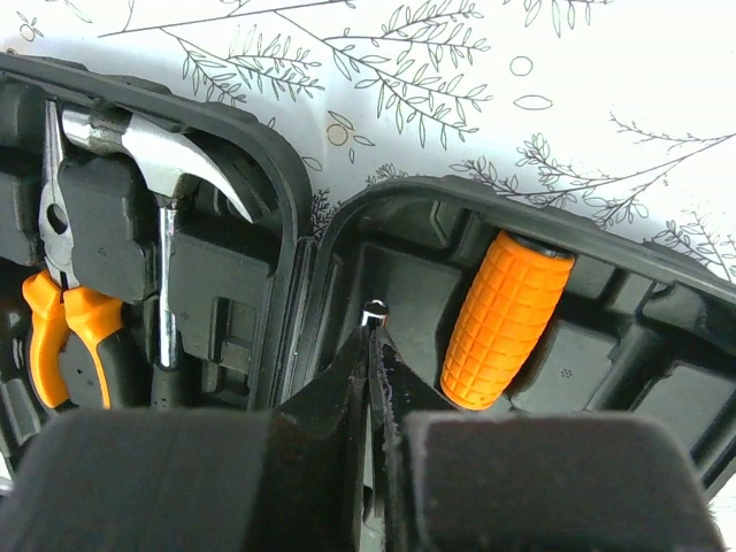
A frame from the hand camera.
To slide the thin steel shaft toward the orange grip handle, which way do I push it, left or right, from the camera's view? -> right
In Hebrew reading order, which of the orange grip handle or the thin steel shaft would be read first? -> the orange grip handle
